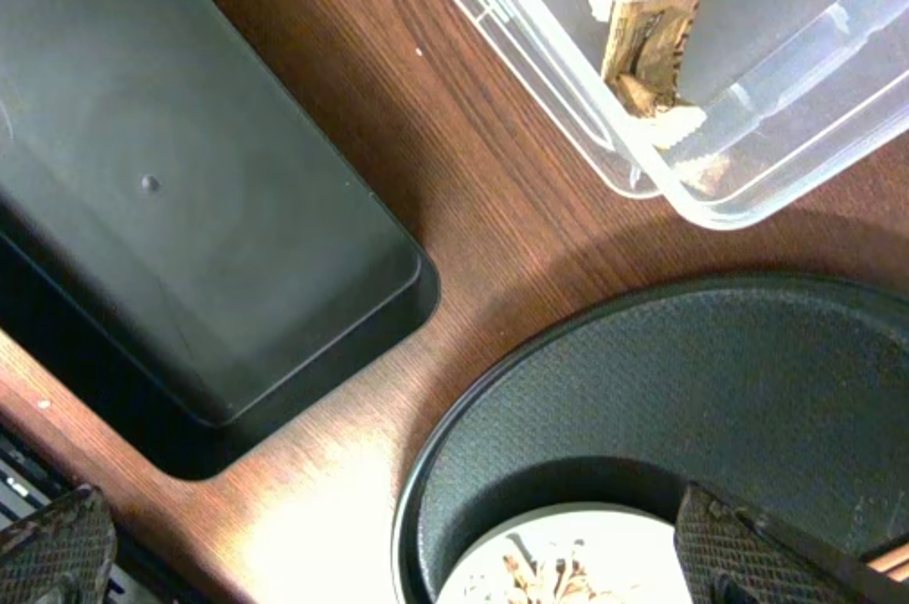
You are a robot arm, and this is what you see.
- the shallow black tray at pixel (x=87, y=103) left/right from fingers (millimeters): 151 to the left
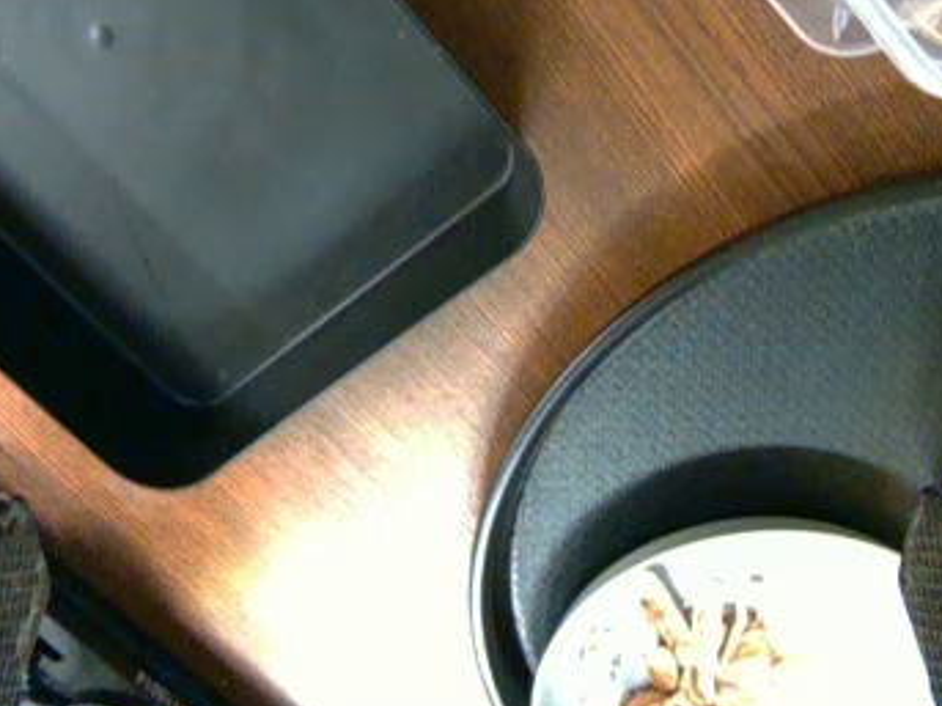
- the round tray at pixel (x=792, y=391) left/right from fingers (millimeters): 116 to the right
